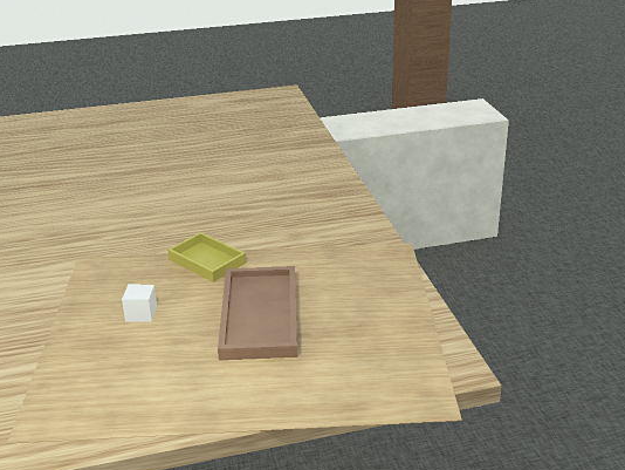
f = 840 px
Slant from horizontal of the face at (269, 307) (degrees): 0
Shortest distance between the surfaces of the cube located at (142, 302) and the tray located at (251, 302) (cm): 9
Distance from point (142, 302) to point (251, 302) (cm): 14
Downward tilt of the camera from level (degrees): 30
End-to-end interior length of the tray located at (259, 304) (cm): 16
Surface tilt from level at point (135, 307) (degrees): 90
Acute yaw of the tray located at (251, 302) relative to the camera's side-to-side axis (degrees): 88
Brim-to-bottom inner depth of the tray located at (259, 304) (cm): 1
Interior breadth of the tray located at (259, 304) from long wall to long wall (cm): 8
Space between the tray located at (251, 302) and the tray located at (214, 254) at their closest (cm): 1
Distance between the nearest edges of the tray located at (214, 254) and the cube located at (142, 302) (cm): 9
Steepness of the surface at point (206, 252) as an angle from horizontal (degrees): 1
